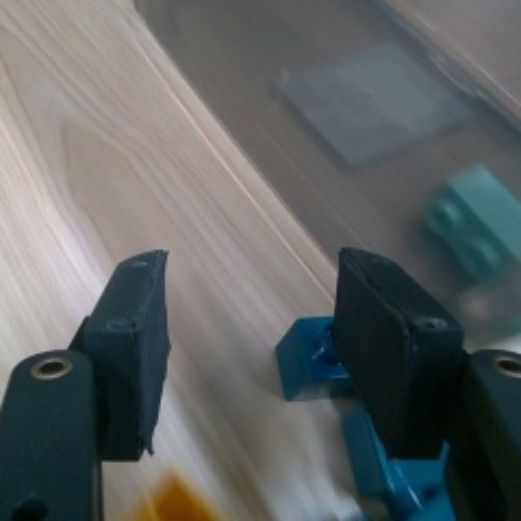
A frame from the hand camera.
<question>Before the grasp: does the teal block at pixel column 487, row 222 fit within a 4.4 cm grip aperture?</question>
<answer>yes</answer>
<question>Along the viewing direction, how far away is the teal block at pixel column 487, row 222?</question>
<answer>0.141 m</answer>
